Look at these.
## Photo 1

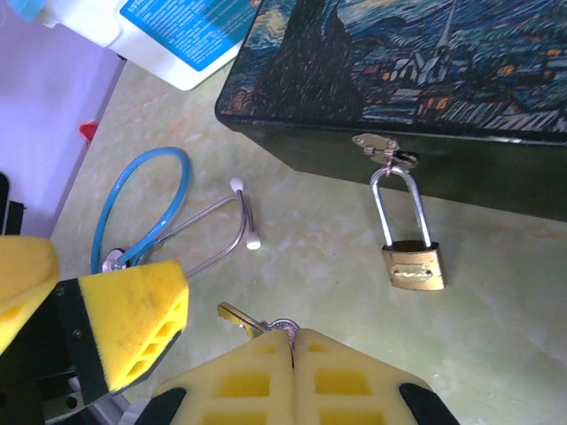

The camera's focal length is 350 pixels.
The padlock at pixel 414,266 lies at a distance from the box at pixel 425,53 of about 0.10 m.
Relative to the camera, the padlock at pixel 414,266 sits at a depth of 0.18 m.
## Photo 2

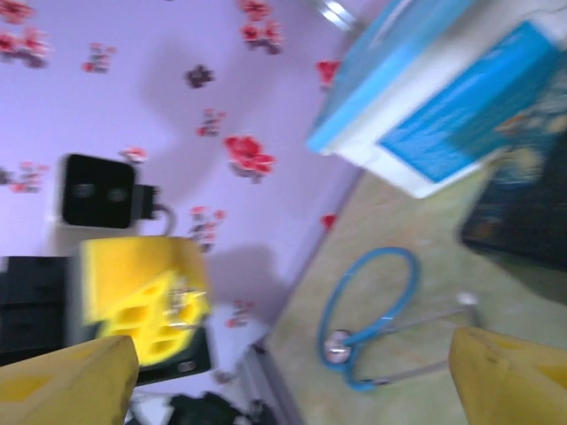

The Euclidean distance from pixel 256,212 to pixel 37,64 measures 0.50 m.
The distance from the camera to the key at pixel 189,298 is 0.14 m.
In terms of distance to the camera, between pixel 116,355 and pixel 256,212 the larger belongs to pixel 256,212.
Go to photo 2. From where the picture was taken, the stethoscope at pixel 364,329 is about 0.40 m away.
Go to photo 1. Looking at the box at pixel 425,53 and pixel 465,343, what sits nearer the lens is the box at pixel 425,53.
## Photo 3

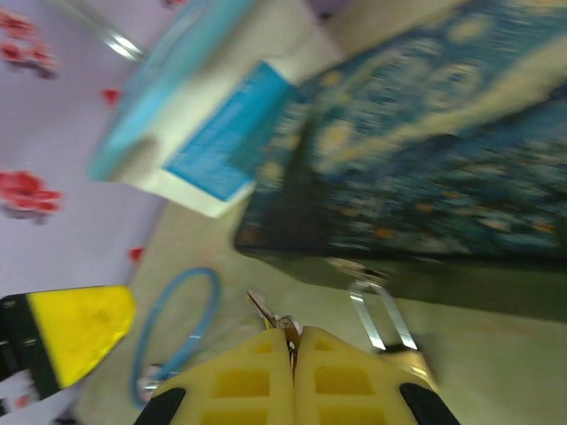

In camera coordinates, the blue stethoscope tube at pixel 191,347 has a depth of 0.40 m.
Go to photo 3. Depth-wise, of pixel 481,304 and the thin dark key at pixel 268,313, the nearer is pixel 481,304.
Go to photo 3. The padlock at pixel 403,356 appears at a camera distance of 0.20 m.
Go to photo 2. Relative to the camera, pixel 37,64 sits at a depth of 0.64 m.
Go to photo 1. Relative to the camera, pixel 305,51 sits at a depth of 0.19 m.
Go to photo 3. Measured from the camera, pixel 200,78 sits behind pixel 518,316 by 0.14 m.
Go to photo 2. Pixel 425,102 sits 0.35 m from the camera.
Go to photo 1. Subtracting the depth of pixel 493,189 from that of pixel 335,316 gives 0.06 m.
